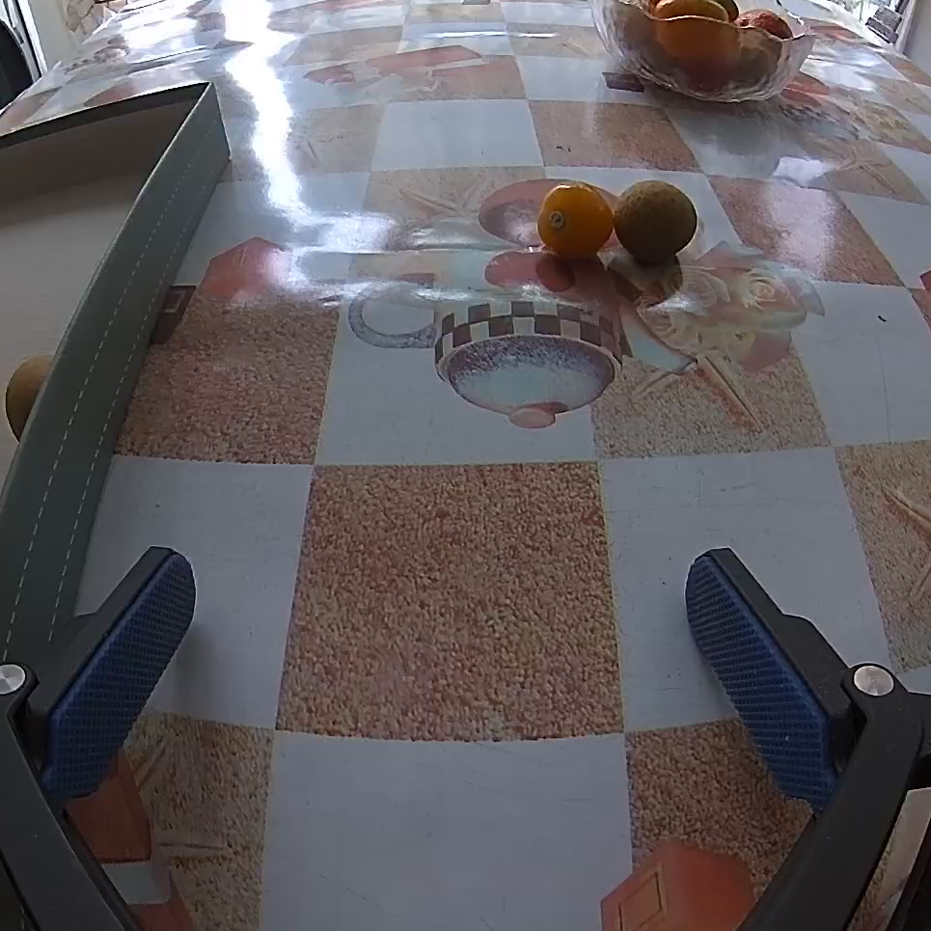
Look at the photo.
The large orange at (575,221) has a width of two centimetres.
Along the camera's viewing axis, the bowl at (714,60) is twenty-three centimetres out.
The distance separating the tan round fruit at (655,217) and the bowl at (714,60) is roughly fourteen centimetres.
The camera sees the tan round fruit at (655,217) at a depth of seventeen centimetres.
